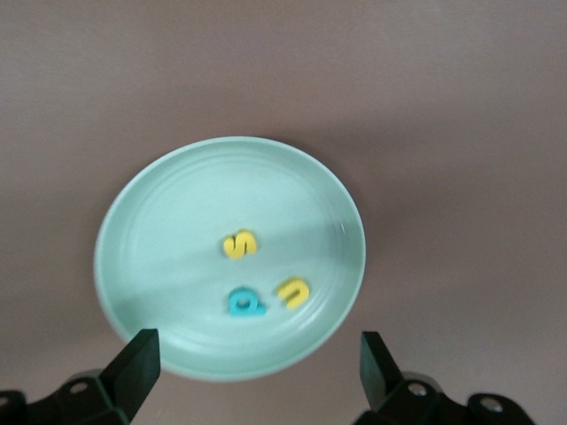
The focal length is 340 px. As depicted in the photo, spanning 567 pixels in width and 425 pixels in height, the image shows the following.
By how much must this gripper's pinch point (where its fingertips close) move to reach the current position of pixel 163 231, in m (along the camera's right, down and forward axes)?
(-0.081, -0.047, 0.093)

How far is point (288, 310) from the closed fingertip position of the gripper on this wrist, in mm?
137

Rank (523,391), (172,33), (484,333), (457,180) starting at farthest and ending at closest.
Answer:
(523,391) → (484,333) → (457,180) → (172,33)

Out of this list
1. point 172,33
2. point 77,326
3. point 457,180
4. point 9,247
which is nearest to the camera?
point 172,33

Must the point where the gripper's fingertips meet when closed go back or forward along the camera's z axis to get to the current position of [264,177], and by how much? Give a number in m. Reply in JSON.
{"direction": "forward", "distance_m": 0.093}

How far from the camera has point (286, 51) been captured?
23.8cm

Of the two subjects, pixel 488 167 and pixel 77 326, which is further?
pixel 488 167

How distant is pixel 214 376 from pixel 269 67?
0.798ft

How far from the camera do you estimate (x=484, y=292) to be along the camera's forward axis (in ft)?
1.113

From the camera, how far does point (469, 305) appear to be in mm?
341

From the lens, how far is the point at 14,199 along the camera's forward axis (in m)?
0.235

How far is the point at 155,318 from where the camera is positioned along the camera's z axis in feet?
0.897

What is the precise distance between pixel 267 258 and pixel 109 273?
0.117 m

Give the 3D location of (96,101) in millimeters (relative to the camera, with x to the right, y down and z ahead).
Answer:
(-126, -75, 226)

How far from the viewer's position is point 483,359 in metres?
0.367

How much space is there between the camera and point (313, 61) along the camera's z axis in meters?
0.243

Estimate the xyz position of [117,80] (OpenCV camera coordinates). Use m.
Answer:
(-0.111, -0.088, 0.224)

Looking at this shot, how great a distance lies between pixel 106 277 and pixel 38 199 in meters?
0.072

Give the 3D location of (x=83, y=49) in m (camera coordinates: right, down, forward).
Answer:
(-0.128, -0.105, 0.216)

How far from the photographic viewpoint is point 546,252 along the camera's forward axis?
0.339 m

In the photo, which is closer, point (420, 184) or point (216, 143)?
point (216, 143)

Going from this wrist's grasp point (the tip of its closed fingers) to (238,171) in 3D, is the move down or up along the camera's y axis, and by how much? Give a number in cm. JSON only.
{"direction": "up", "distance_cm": 9.1}

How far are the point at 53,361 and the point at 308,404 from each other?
0.766 ft

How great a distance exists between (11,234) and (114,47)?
0.492 ft

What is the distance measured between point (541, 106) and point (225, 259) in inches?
11.62

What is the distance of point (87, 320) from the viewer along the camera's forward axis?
0.893 feet
